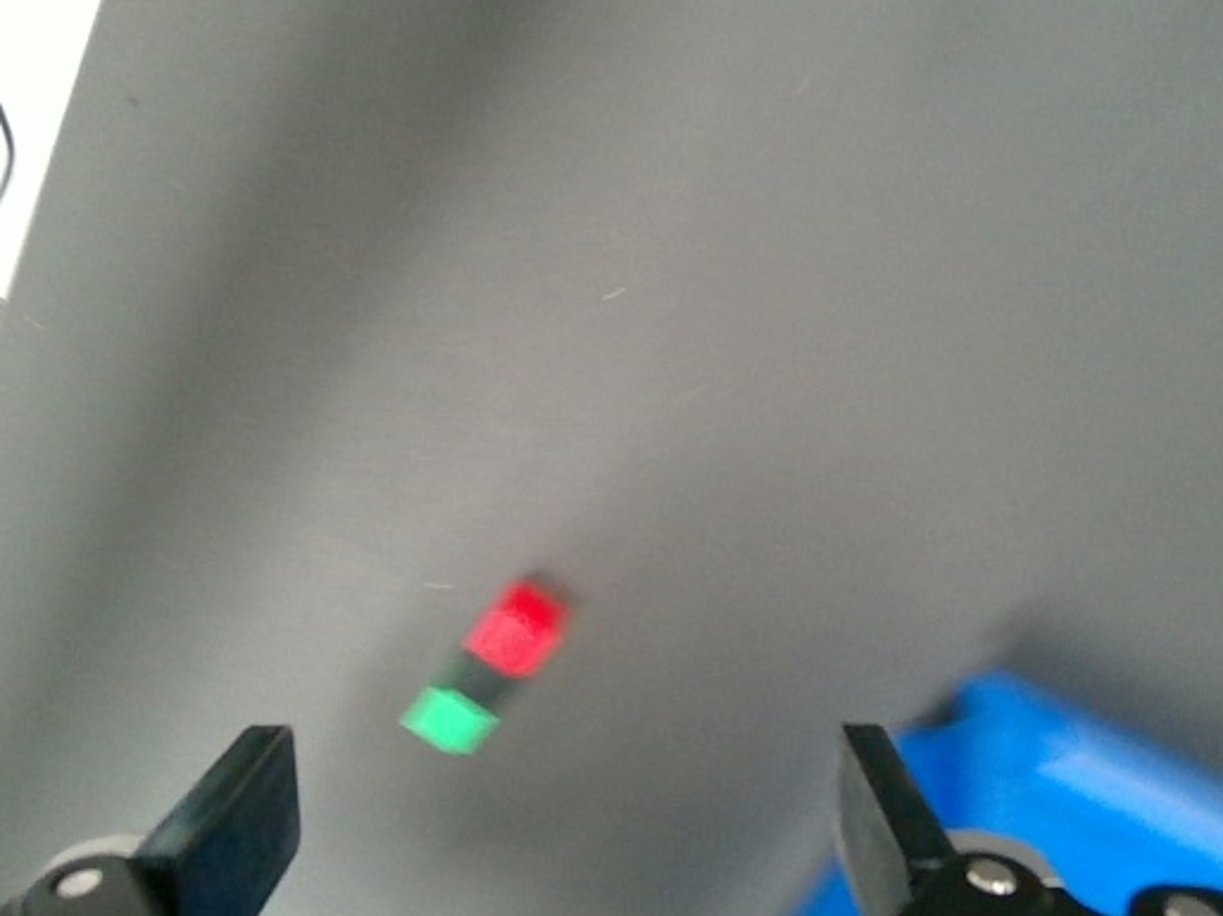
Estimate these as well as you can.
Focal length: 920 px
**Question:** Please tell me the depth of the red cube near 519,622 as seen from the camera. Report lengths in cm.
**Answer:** About 53.5 cm from the camera.

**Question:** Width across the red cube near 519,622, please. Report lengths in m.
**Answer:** It measures about 0.047 m.

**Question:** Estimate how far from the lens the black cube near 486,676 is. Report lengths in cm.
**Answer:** Close to 56.2 cm.

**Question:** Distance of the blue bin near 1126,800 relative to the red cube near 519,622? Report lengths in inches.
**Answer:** 13.4 in

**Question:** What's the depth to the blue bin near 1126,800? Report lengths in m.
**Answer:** Close to 0.483 m.

